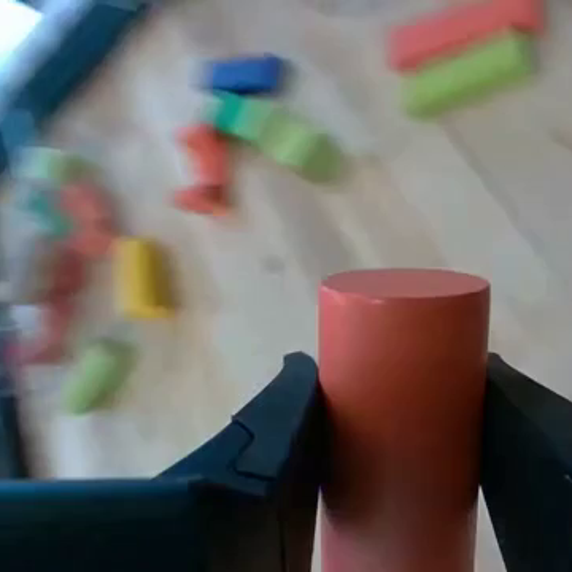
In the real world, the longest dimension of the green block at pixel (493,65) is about 76 mm.
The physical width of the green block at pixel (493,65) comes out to 25 mm.
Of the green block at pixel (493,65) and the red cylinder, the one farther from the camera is the green block.
